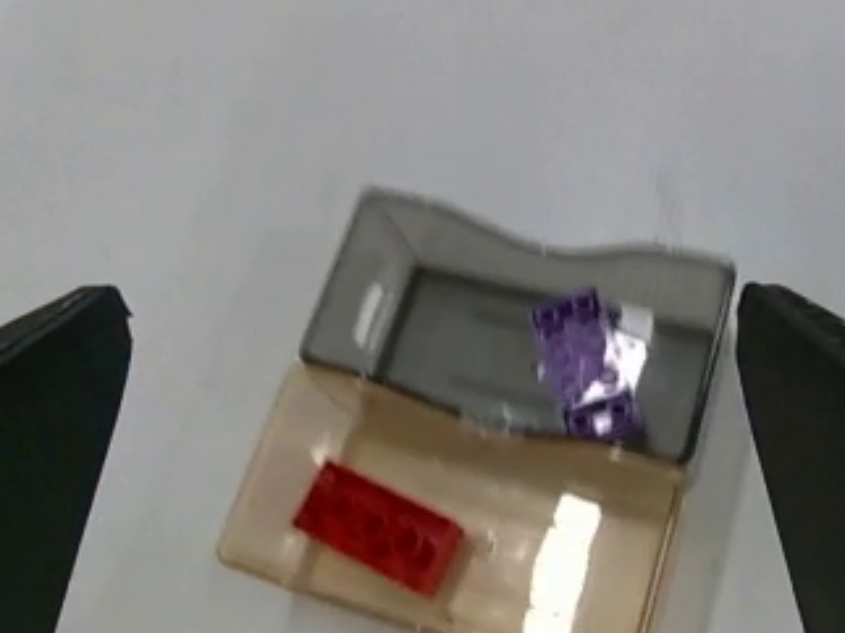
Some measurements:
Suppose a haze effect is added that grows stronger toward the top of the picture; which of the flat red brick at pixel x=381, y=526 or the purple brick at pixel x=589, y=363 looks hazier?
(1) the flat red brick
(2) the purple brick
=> 2
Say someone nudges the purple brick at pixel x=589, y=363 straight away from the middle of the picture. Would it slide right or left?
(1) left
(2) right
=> 2
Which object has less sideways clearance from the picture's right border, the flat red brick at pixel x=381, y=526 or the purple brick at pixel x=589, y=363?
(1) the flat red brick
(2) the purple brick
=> 2
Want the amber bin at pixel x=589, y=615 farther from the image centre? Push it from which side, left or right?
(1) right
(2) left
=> 2
